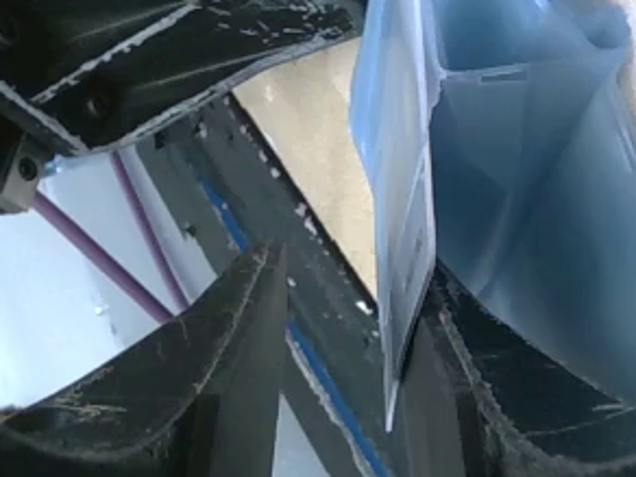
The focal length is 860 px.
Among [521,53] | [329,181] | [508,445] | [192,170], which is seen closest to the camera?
[508,445]

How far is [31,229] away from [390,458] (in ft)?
9.271

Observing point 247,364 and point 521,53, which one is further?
point 521,53

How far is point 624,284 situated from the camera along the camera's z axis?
0.120 meters

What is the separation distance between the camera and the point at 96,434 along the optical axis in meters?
0.070

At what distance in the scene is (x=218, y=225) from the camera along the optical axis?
35.8 centimetres

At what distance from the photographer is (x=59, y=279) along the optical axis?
2.853 meters

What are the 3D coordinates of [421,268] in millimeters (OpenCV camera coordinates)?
(15, 4, 124)

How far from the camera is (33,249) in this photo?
114.15 inches

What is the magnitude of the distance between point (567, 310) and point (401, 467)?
0.157 metres

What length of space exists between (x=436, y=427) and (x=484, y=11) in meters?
0.066

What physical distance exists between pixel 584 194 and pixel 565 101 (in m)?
0.014

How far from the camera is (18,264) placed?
2.869 m

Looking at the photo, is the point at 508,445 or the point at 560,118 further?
the point at 560,118

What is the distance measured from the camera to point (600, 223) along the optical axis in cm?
12.2

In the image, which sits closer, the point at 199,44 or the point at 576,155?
the point at 576,155

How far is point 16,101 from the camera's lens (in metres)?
0.193

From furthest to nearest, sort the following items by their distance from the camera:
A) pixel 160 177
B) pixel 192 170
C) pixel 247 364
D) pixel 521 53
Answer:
pixel 160 177 > pixel 192 170 > pixel 521 53 > pixel 247 364

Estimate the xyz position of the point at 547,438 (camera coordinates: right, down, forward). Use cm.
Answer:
(1.8, 1.6, 6.9)

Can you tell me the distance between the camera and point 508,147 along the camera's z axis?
0.423 ft

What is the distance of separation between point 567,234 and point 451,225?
20 mm

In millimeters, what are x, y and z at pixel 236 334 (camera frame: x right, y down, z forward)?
(-9, 11, 99)

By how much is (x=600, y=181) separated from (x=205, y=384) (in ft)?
0.216
